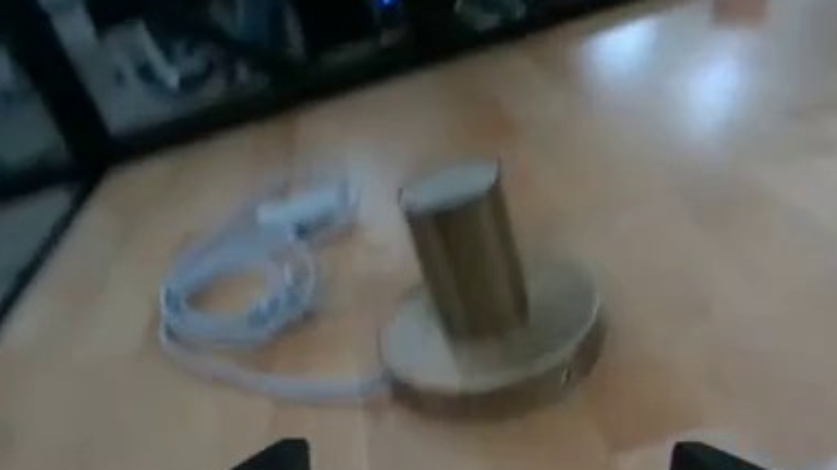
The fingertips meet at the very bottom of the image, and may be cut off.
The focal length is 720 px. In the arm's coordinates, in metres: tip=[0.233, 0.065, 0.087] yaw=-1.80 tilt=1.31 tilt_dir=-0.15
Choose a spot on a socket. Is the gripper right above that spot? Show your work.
Socket: pixel (486, 302)
Spot straight below the gripper: below the image
Gap right in the image ~ -0.008 m
Gap up in the image ~ 0.156 m
Image right, in the arm's axes = (cos(yaw), sin(yaw)) = (cos(-1.80), sin(-1.80)) = (-0.227, -0.974)
Image up, in the arm's axes = (-sin(yaw), cos(yaw)) = (0.974, -0.227)
Move = gap right * image right + gap up * image up = -0.008 * (-0.227, -0.974) + 0.156 * (0.974, -0.227) = (0.154, -0.028) m
New position = tip + move = (0.233, 0.065) + (0.154, -0.028) = (0.387, 0.037) m
Distance to move = sqrt(0.154**2 + (-0.028)**2) = 0.157 m
Lined up (within 0.02 m)? 0.157 >= 0.02, so no
